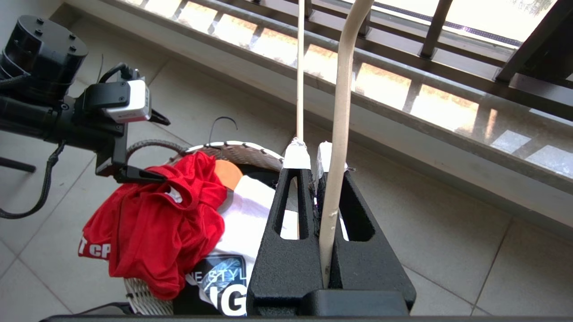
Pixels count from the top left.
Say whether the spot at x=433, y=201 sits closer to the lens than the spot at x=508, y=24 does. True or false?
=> False.
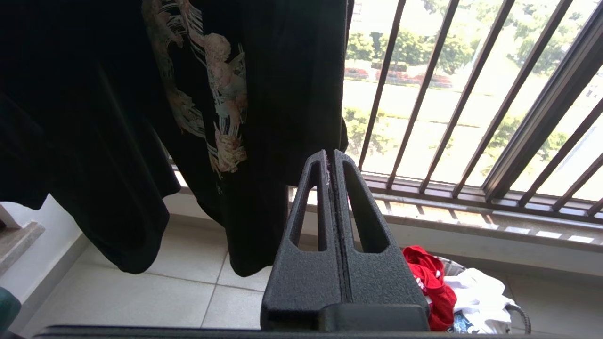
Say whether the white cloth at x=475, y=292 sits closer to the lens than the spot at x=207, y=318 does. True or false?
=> True.
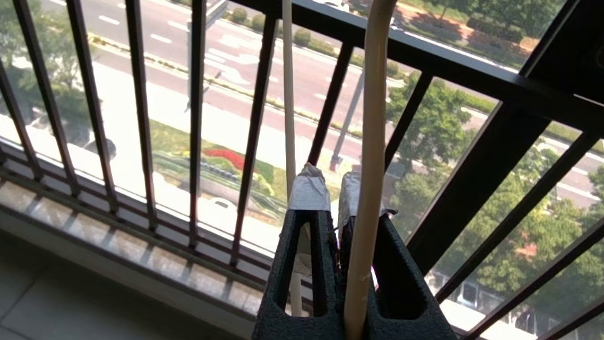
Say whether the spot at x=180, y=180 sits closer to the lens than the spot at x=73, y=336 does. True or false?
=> True.
